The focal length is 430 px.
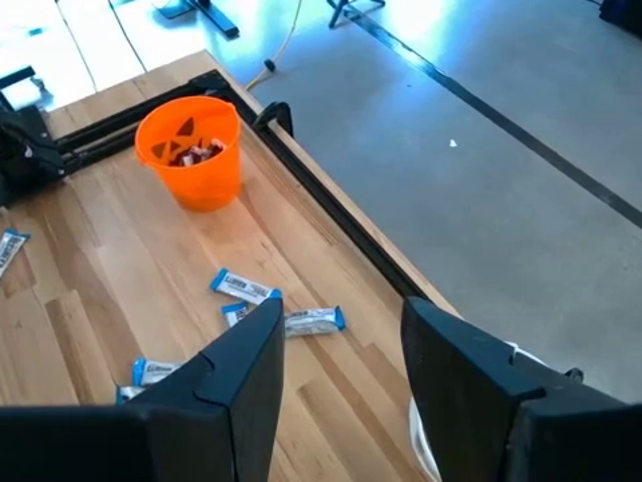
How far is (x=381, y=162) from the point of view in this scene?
189.6 cm

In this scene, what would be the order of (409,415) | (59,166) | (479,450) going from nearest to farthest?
(479,450), (409,415), (59,166)

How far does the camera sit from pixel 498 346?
78mm

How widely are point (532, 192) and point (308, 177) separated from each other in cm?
140.7

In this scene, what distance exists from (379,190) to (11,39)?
90.80 inches

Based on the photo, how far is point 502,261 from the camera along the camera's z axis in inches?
63.37

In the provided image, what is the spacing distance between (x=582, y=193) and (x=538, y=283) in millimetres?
497

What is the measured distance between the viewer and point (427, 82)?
219.8 cm

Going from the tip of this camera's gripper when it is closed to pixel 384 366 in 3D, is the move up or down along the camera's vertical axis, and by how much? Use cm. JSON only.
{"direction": "down", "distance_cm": 13.4}

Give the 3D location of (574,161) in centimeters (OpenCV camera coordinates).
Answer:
(108.4, -34.1, 187.4)

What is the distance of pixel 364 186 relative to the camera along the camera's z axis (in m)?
1.826

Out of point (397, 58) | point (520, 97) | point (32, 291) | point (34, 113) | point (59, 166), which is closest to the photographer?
point (32, 291)

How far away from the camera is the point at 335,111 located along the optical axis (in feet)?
6.850

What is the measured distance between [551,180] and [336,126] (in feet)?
3.132

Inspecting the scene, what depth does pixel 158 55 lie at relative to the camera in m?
2.396

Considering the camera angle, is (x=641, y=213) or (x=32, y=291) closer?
(x=32, y=291)

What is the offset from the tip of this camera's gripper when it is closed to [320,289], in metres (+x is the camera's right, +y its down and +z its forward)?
(-0.008, 0.048, 0.482)

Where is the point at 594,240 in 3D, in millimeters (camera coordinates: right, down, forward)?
(1031, -3, 1653)

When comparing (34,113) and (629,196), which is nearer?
(34,113)

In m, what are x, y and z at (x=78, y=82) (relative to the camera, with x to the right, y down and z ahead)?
(-1.251, -0.817, 2.180)

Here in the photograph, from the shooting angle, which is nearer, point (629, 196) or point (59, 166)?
point (59, 166)

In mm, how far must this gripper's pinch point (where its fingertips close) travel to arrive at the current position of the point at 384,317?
472

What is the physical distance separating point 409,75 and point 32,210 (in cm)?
197.3

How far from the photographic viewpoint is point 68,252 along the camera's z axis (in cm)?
63.1

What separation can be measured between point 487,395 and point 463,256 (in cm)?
163.8

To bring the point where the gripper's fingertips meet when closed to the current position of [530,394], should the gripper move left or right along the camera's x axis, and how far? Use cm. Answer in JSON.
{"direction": "right", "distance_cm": 2.2}

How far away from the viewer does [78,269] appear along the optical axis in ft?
2.017
